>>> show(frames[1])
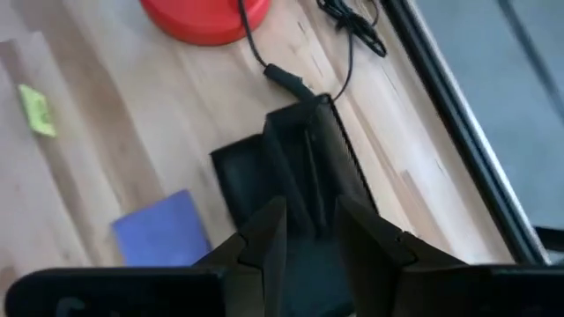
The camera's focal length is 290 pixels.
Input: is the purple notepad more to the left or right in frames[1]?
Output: left
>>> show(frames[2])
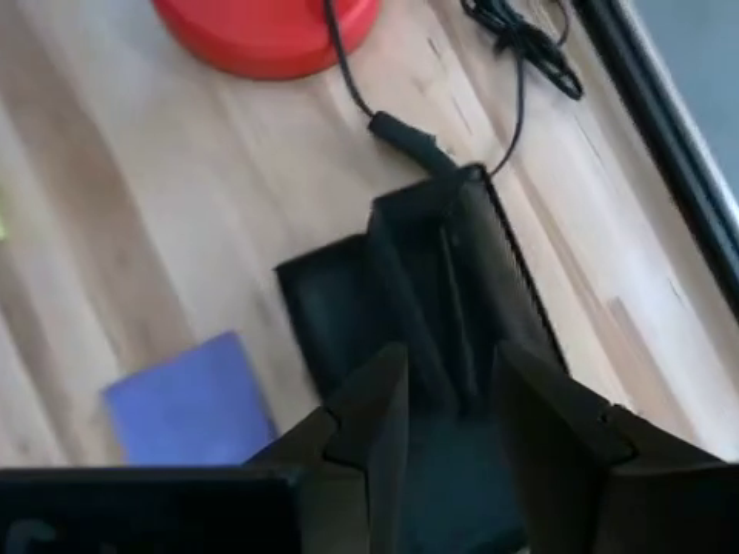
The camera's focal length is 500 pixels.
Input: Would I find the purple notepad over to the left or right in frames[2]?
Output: left
